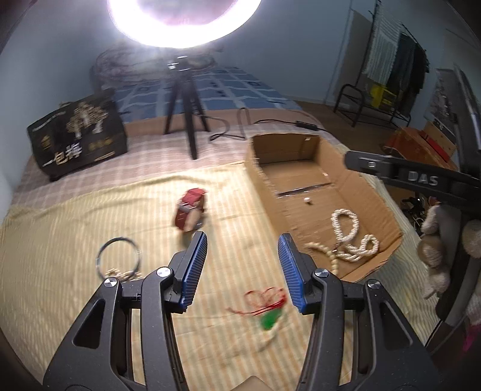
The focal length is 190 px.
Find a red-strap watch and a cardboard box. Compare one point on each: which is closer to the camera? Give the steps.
Red-strap watch: pixel (189, 216), depth: about 21.3 cm
Cardboard box: pixel (283, 163), depth: about 35.6 cm
Comparison: 21.3 < 35.6
Closer: red-strap watch
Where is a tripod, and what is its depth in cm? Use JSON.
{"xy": [184, 87], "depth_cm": 29.6}
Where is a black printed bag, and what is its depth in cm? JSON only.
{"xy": [96, 136], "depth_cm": 28.1}
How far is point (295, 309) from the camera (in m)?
0.18
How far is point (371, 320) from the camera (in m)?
0.04
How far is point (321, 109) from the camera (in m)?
1.72
